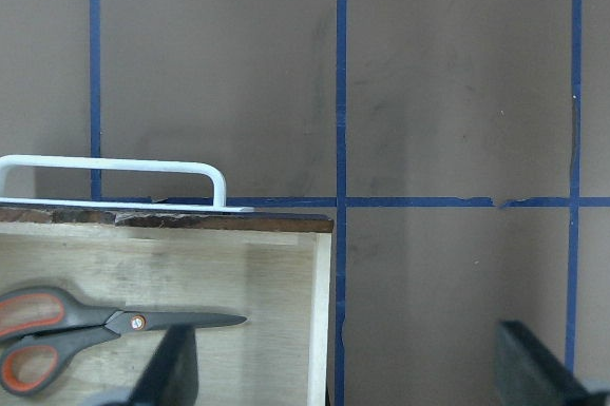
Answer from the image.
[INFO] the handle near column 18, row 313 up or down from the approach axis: Down.
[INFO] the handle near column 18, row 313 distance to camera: 36.4cm.
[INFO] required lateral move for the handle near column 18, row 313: Left.
